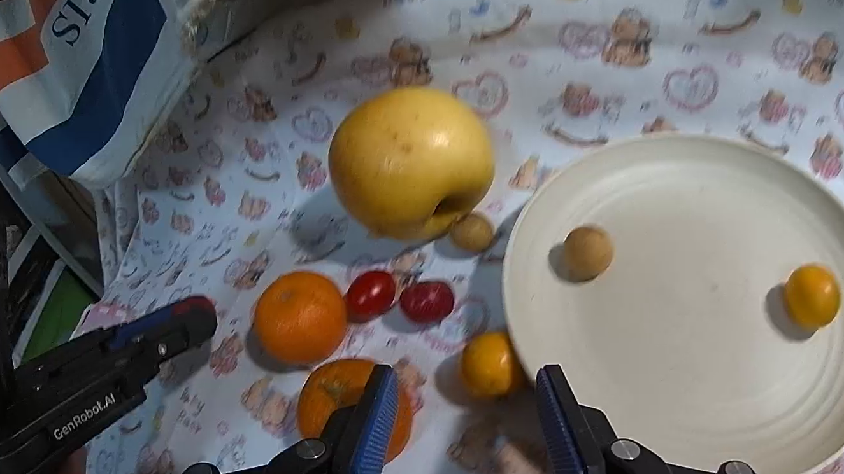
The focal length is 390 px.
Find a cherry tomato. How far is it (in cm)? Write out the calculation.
Pixel: (371, 291)
Edges: (346, 304), (395, 284)
Apparent span = sqrt((395 - 346)**2 + (304 - 284)**2) = 53 px
Actual span ~ 2.8 cm
Depth = focal length * actual span / apparent span = 390 * 2.8 / 53 = 20.6 cm
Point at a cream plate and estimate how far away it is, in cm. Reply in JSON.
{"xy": [679, 343], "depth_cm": 14.7}
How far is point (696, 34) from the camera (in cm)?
15.8
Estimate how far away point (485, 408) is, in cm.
16.0
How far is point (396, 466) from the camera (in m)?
0.15
